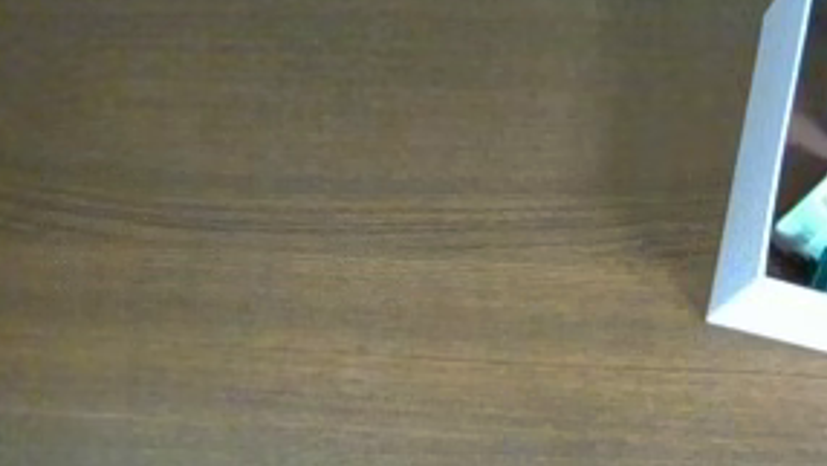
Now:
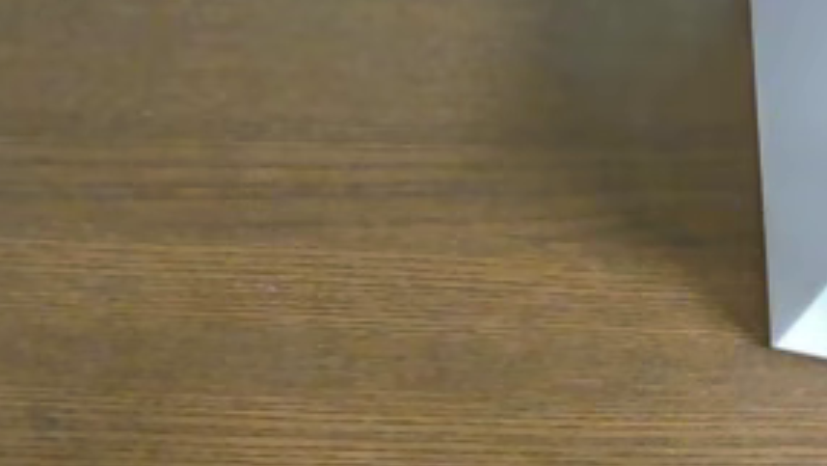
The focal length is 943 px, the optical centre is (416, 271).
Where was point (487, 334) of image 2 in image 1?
[561, 309]
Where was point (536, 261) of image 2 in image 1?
[591, 267]
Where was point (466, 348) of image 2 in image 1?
[551, 317]
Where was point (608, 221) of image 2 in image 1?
[633, 242]
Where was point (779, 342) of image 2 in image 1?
[709, 318]
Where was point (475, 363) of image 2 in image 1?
[554, 324]
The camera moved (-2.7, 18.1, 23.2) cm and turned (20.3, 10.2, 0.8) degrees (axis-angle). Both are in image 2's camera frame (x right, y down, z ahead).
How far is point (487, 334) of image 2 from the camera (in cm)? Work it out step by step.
In image 1: (561, 309)
Lens distortion: small
Without the rotation = (561, 309) rotated by (-20.3, -10.2, -0.8) degrees = (398, 661)
Shift in y = 661 − 334 = 327 px
Pixels from centre = 661 − 271 = 390 px
Depth = (focal length × move down − pixels from centre × move ahead) / shift = (943 × 18.1 − 390 × 23.2) / 327 = (17068.3 − 9048) / 327 = 8020.3 / 327 = 24.5 cm
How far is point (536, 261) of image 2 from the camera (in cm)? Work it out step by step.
In image 1: (591, 267)
Lens distortion: small
Without the rotation = (591, 267) rotated by (-20.3, -10.2, -0.8) degrees = (427, 612)
Shift in y = 612 − 261 = 351 px
Pixels from centre = 612 − 271 = 341 px
Depth = (focal length × move down − pixels from centre × move ahead) / shift = (943 × 18.1 − 341 × 23.2) / 351 = (17068.3 − 7911.2) / 351 = 9157.1 / 351 = 26.1 cm
